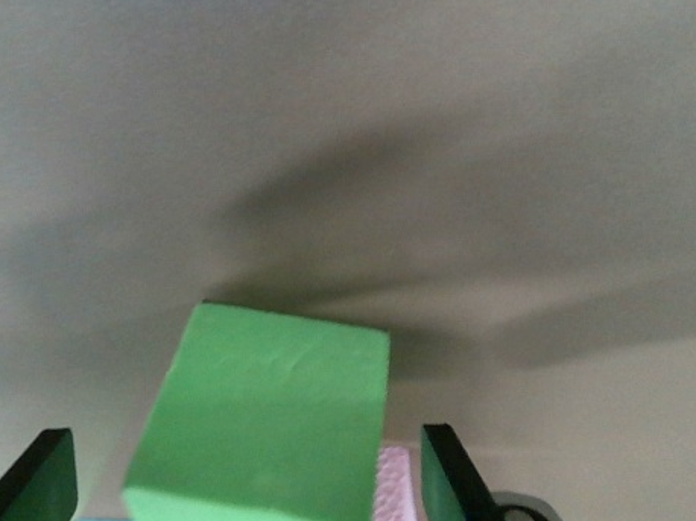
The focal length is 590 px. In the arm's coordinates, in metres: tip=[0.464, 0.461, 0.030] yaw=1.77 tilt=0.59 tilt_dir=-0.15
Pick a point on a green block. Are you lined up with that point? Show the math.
Green block: pixel (249, 485)
Going straight down, the gripper lands at: (250, 435)
Gap right in the picture ~ 0.008 m
Gap up in the picture ~ 0.019 m (measured parallel to the ground, though from here the point appears below the landing spot)
Picture right, in the arm's axes = (cos(yaw), sin(yaw)) = (cos(1.77), sin(1.77)) = (-0.198, 0.980)
Picture up, in the arm's axes = (-sin(yaw), cos(yaw)) = (-0.980, -0.198)
Move = gap right * picture right + gap up * picture up = 0.008 * (-0.198, 0.980) + 0.019 * (-0.980, -0.198) = (-0.020, 0.004) m
New position = tip + move = (0.464, 0.461) + (-0.020, 0.004) = (0.444, 0.465) m
Distance to move = sqrt((-0.020)**2 + 0.004**2) = 0.02040 m
Lined up (within 0.02 m)? 0.02040 >= 0.02, so no
